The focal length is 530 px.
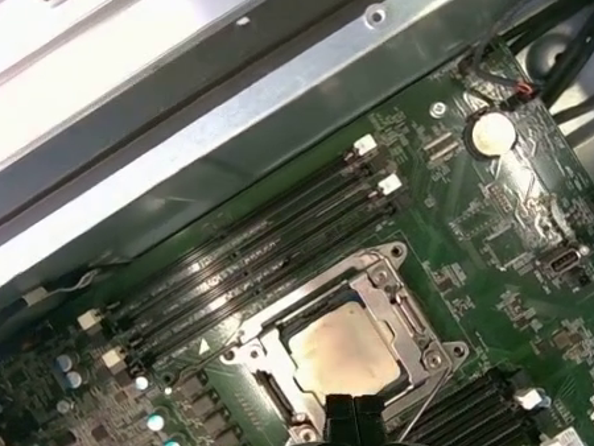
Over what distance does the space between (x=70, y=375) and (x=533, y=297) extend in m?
0.221

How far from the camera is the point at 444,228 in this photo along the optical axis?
0.803 ft

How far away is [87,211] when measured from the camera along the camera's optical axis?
4.06 inches

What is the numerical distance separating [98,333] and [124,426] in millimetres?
53

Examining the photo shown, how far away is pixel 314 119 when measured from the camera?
7.90 inches

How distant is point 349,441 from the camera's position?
4.93 inches

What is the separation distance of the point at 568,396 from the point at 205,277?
0.182 meters

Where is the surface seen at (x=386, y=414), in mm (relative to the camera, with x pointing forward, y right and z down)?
(247, 42, 91)

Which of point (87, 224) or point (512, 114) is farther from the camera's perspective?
point (512, 114)

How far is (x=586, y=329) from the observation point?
9.53 inches

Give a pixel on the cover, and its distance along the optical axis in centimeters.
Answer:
(415, 319), 24.1 centimeters

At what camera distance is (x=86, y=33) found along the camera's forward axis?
27.8cm

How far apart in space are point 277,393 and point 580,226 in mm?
163

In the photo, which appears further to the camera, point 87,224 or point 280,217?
point 280,217

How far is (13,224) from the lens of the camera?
0.340 feet

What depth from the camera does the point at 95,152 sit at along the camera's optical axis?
101 millimetres

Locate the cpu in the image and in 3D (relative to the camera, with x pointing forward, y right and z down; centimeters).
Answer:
[343, 350], at (24.1, 2.2, 5.9)

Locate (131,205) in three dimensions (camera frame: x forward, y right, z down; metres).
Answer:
(0.106, -0.033, -0.004)

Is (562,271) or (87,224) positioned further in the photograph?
(562,271)
